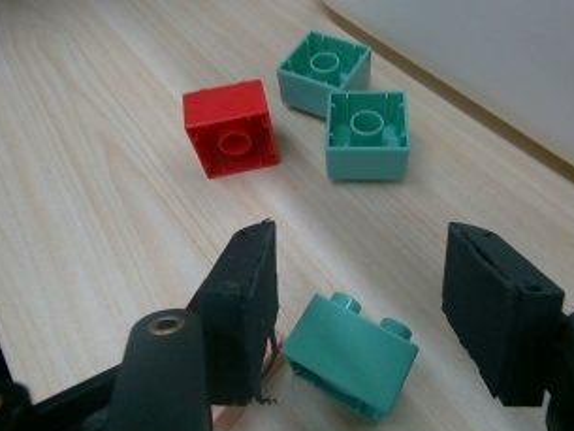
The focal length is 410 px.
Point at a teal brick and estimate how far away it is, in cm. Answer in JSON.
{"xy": [326, 66], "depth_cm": 18.7}
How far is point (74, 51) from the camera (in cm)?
22.6
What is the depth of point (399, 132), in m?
0.165
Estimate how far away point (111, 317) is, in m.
0.146
